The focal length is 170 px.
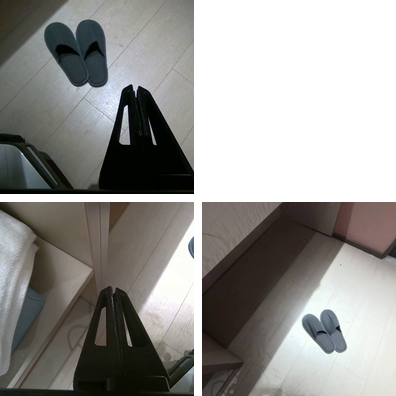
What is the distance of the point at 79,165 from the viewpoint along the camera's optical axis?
62.6cm

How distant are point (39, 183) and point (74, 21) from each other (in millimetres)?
602

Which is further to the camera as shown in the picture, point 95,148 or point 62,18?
point 62,18

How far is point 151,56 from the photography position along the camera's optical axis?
681 millimetres

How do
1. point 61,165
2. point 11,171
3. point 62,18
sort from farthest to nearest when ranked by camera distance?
point 62,18
point 61,165
point 11,171

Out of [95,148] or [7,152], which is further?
[95,148]

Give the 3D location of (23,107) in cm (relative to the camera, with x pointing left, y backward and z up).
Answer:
(26.6, -68.1, -3.7)

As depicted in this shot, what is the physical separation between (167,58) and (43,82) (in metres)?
0.496

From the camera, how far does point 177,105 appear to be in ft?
2.092

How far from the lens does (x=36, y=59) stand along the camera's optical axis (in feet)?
2.329

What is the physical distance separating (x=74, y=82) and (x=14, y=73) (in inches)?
8.97

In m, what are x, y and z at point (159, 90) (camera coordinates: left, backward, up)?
(-0.246, -0.654, 0.024)

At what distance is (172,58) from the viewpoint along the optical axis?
67.3 cm

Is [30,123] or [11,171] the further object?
[30,123]

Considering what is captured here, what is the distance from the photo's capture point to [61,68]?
698 mm

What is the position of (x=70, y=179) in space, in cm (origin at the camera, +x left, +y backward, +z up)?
(8.7, -61.9, -28.6)

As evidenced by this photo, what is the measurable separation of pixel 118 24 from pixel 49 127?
0.489 m

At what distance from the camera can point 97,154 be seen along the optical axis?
2.060 feet

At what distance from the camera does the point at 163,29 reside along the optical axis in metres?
0.697

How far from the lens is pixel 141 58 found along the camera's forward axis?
683mm

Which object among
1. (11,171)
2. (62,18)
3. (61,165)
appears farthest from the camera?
(62,18)

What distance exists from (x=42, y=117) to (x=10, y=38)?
0.341 m

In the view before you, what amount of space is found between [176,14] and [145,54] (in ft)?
0.779
